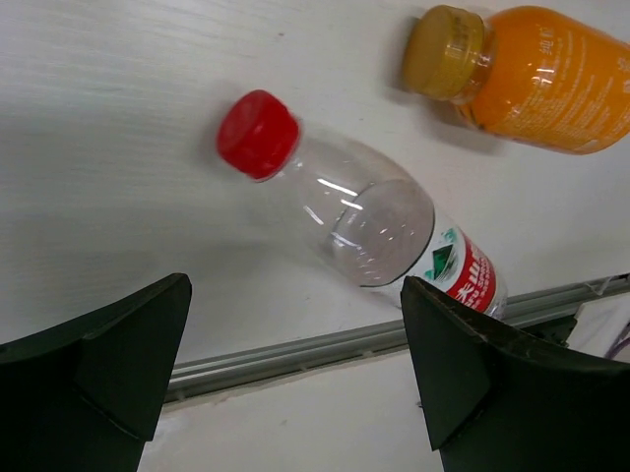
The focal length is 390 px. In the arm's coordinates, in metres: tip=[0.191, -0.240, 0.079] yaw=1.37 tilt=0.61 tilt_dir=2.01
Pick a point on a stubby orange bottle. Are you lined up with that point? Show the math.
Stubby orange bottle: at (536, 73)
Going straight down, the gripper lands at: (234, 214)
Gap right in the image: about 0.130 m
Gap up in the image: about 0.066 m
Image right, in the arm's axes = (cos(yaw), sin(yaw)) = (cos(1.37), sin(1.37)) = (0.199, 0.980)
Image up, in the arm's axes = (-sin(yaw), cos(yaw)) = (-0.980, 0.199)
Move = gap right * image right + gap up * image up = 0.130 * (0.199, 0.980) + 0.066 * (-0.980, 0.199) = (-0.039, 0.141) m
Target = tip + move = (0.191, -0.240) + (-0.039, 0.141) = (0.152, -0.099) m
Distance to move = sqrt((-0.039)^2 + 0.141^2) = 0.146 m
Lined up (within 0.02 m)? 0.146 >= 0.02, so no
